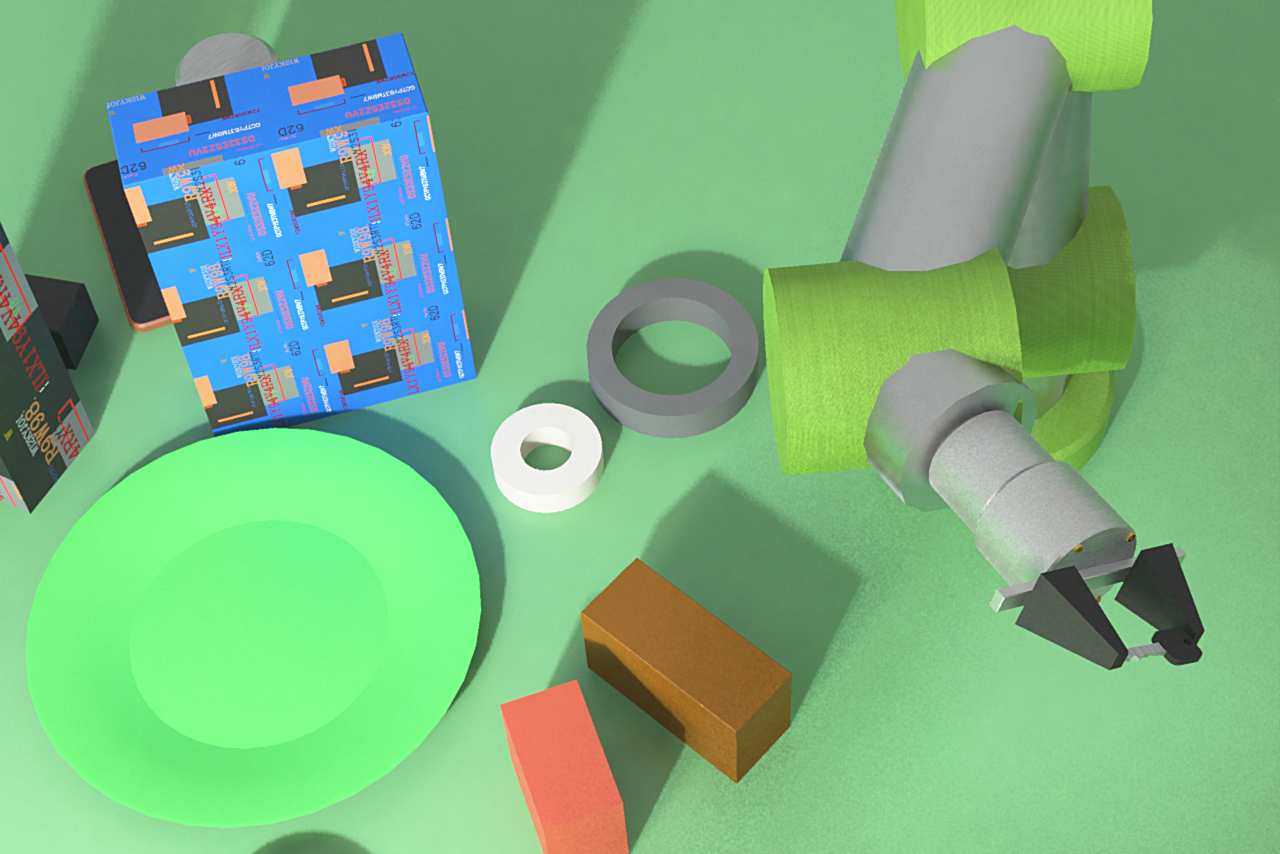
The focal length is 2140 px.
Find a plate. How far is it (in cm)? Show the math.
Location: (253, 627)
Endpoints: (29, 687), (476, 568)
Size in the image = √((476 − 29)² + (687 − 568)²) = 463 px
Physical size ≈ 26.2 cm
Distance from the camera = focal length × physical size ÷ size in the image = 2140 × 26.2 ÷ 463 = 121.1 cm
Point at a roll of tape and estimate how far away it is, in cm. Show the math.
Location: (550, 483)
Endpoints: (493, 462), (602, 452)
Size in the image = √((602 − 493)² + (462 − 452)²) = 109 px
Physical size ≈ 6.7 cm
Distance from the camera = focal length × physical size ÷ size in the image = 2140 × 6.7 ÷ 109 = 131.5 cm
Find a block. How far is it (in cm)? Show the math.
Location: (564, 773)
Endpoints: (523, 793), (607, 764)
Size in the image = √((607 − 523)² + (793 − 764)²) = 89 px
Physical size ≈ 4.6 cm
Distance from the camera = focal length × physical size ÷ size in the image = 2140 × 4.6 ÷ 89 = 110.6 cm
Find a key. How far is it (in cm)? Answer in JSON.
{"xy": [1169, 647], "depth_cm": 96.6}
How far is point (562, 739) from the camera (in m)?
1.134
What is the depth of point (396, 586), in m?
1.265
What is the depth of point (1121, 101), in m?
1.467
